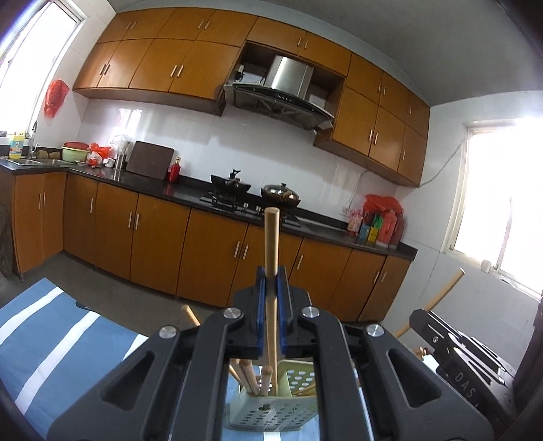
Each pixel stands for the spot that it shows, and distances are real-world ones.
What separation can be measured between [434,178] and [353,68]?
1.297m

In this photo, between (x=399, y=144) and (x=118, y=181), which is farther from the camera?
(x=399, y=144)

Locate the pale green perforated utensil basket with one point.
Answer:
[272, 412]

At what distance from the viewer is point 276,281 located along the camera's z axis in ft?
0.363

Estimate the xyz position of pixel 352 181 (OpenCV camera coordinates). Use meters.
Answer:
(0.831, -0.406, 1.992)

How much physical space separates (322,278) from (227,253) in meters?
0.722

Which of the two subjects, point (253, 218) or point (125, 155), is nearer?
point (253, 218)

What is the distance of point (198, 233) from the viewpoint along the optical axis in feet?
4.193

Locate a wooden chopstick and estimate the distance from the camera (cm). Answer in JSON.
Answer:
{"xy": [272, 258], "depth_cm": 10.5}

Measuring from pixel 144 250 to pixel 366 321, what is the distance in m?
2.003

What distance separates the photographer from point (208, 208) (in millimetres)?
1256

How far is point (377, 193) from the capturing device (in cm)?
206.3

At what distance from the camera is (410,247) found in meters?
1.696

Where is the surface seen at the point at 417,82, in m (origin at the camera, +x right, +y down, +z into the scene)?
(1.612, -1.526, 1.462)

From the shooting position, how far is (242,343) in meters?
0.066

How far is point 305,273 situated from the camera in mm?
1462

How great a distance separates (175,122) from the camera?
1.613 m

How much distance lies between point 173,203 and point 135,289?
75.3 centimetres

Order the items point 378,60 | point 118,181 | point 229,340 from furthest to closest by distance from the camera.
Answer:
point 378,60, point 118,181, point 229,340
